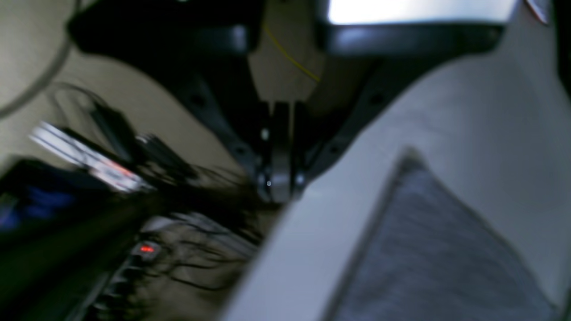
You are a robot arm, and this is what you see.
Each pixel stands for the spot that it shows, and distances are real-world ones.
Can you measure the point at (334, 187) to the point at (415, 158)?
0.12 m
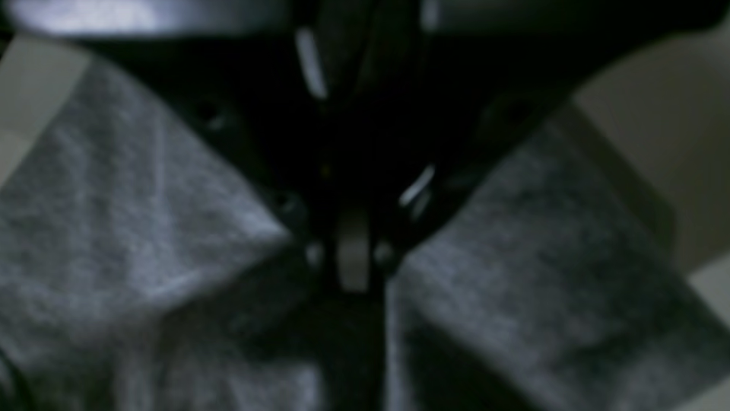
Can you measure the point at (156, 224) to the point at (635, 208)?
0.15 m
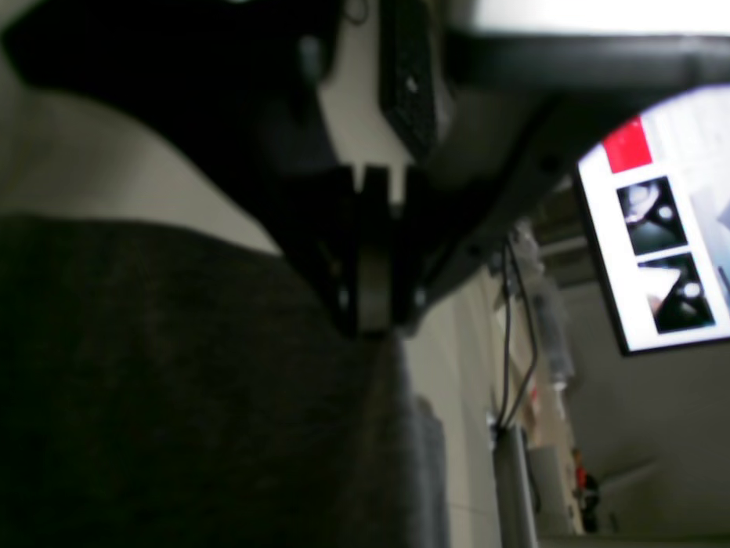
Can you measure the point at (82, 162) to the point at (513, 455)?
0.56 m
